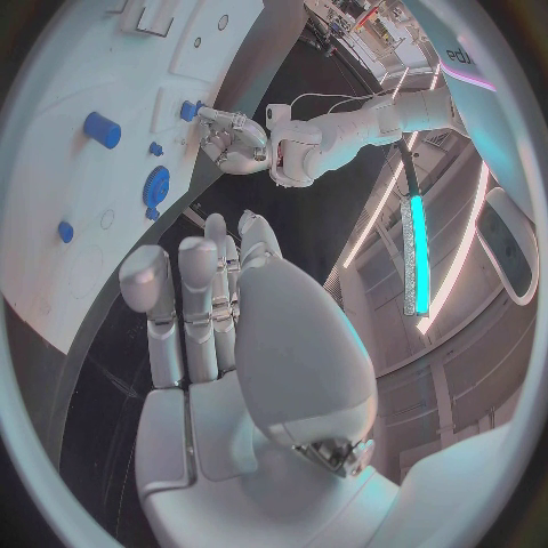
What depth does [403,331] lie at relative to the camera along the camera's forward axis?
2.145 m

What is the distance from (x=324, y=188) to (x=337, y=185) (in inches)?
4.80

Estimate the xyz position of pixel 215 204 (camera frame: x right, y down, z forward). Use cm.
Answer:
(-37.4, -39.0, 100.4)

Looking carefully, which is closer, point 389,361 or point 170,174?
point 170,174

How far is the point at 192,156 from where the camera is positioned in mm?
298

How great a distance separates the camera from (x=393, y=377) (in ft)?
4.091

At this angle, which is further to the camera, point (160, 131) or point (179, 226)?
point (179, 226)

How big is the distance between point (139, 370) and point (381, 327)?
3551mm

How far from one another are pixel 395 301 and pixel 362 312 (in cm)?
85.9

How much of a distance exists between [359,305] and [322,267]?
61.83 inches

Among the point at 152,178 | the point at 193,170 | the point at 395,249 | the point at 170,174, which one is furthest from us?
the point at 395,249

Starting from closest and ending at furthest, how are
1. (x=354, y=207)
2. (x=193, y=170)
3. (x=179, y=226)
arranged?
(x=193, y=170), (x=179, y=226), (x=354, y=207)

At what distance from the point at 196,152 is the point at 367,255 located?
340.9 centimetres

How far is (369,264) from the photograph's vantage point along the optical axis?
2808 mm

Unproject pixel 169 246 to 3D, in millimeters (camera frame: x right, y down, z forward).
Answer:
(-581, -132, 789)

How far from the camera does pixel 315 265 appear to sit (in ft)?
4.508

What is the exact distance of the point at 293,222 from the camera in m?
1.180

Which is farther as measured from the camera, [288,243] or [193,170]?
[288,243]

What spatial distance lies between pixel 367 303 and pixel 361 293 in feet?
0.754

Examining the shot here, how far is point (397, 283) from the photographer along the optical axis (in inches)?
91.68

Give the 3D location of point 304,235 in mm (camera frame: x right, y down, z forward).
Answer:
(297, -254, 1241)

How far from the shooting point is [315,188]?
3.593ft

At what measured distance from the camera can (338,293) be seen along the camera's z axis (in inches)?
82.37
